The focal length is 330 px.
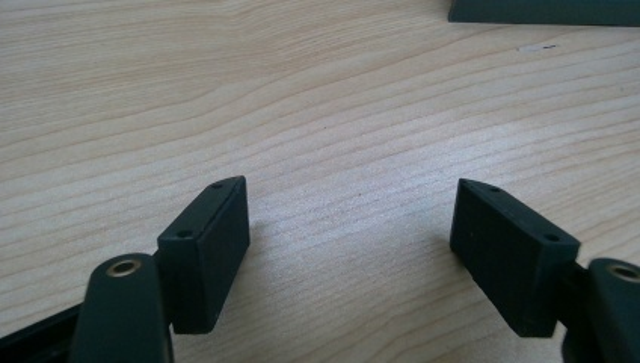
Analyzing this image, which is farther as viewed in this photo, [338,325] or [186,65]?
[186,65]

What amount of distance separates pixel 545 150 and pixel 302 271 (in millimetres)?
107

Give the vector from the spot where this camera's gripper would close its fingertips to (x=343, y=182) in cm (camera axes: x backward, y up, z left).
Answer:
(-1.1, 0.7, 0.1)

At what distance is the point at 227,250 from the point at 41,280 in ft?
0.24

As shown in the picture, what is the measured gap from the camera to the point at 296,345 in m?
0.10

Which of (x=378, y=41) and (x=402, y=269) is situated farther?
(x=378, y=41)

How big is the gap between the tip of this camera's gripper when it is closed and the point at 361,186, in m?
0.01

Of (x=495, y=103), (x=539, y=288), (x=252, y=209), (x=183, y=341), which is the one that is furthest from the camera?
(x=495, y=103)

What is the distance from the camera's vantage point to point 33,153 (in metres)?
0.13

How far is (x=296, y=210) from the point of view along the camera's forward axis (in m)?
0.12

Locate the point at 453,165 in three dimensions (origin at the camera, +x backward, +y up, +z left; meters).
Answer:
(-0.128, 0.006, -0.052)

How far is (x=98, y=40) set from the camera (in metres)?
0.16

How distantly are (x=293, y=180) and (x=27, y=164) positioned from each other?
10.3cm

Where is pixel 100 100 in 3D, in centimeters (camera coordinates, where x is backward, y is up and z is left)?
(-14.1, 3.5, 9.5)

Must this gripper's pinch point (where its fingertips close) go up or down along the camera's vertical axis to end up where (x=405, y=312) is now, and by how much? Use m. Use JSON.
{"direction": "down", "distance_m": 0.034}

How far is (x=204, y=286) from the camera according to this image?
68 mm

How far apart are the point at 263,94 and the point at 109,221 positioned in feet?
0.26

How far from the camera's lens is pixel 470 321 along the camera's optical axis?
0.10 m

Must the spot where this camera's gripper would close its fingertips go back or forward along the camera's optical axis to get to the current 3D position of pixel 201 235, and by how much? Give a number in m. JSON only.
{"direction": "back", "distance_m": 0.046}

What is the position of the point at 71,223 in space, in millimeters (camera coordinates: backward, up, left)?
(-115, -15, 88)

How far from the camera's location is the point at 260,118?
0.14m

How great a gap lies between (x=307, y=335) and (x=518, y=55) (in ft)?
0.52

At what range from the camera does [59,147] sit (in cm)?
12.9

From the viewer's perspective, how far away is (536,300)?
66 millimetres

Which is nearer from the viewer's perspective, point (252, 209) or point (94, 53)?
point (252, 209)

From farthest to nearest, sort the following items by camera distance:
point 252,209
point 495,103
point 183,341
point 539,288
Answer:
point 495,103 → point 252,209 → point 183,341 → point 539,288

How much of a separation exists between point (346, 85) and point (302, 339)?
104mm
